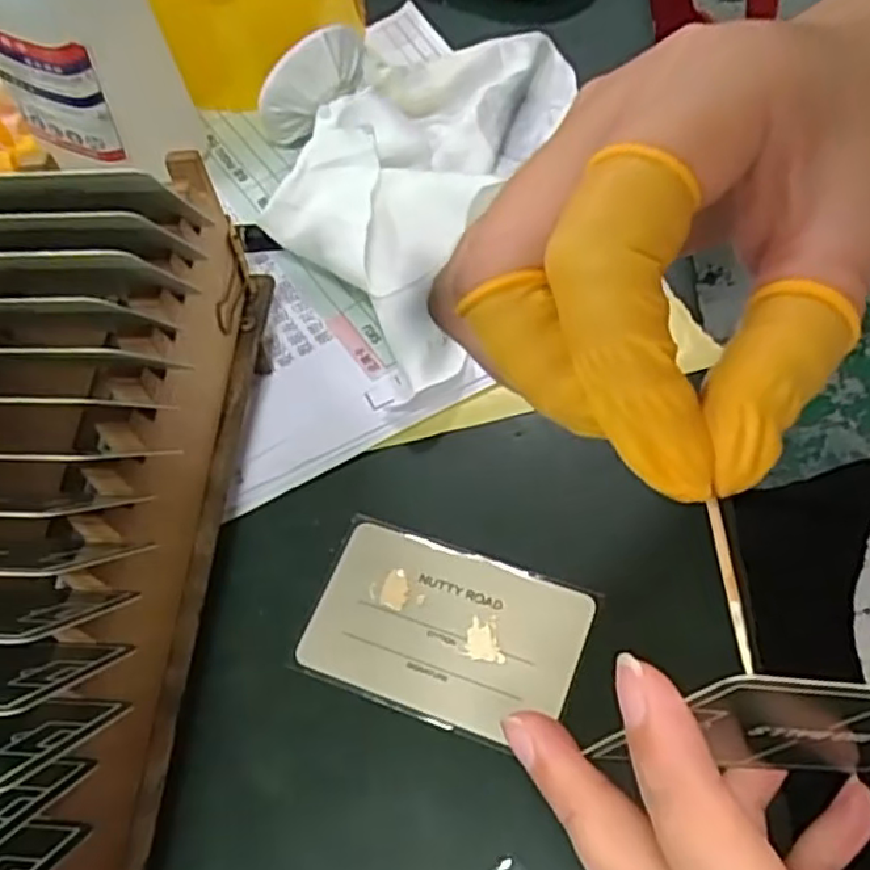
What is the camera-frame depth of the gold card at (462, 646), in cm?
26.8
